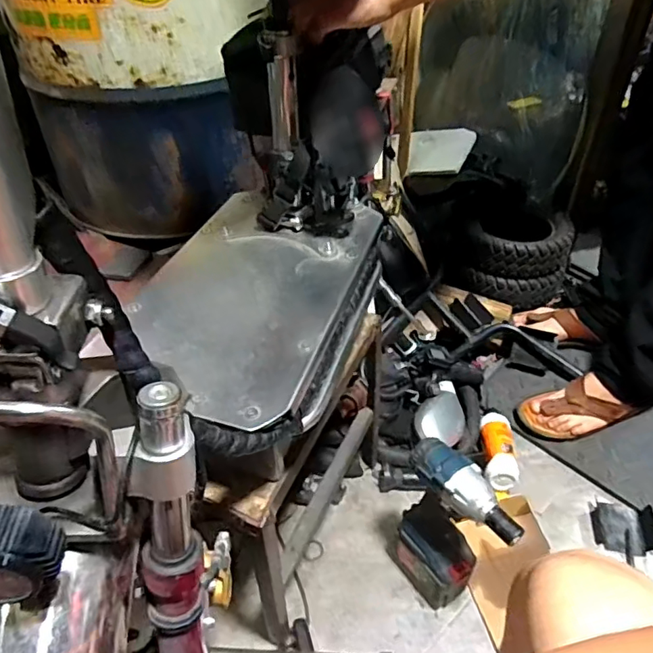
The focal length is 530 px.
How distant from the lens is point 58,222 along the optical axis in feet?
1.06

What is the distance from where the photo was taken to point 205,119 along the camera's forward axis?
1.09m

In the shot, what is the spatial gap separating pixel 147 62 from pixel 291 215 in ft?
1.76

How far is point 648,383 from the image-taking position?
0.96 m

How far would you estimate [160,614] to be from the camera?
1.294 feet

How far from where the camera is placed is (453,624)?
80.5 cm

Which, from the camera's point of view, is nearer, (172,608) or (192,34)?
(172,608)

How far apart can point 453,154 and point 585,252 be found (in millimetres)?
456

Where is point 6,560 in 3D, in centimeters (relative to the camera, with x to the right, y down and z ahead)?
(-16.3, 11.9, 27.0)

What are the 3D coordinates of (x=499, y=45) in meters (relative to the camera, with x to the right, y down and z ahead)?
(0.497, -0.805, 1.515)

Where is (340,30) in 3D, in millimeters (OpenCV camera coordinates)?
(16, -350, 625)

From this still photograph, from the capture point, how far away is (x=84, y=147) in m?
1.09

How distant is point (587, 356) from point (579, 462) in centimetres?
22.5

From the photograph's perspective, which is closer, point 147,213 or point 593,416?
point 593,416

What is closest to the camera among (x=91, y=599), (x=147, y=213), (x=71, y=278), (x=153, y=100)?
(x=71, y=278)

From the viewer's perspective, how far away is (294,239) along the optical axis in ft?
2.27

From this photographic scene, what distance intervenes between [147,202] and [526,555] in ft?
3.30

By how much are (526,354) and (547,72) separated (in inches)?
44.96

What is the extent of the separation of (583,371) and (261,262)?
77.2cm

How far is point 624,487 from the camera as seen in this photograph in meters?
0.96

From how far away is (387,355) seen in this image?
1.17 metres

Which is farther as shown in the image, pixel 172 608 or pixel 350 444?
pixel 350 444

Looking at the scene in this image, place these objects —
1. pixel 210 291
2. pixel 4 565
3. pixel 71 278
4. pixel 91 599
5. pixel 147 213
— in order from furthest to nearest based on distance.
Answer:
pixel 147 213 > pixel 210 291 > pixel 91 599 > pixel 71 278 > pixel 4 565
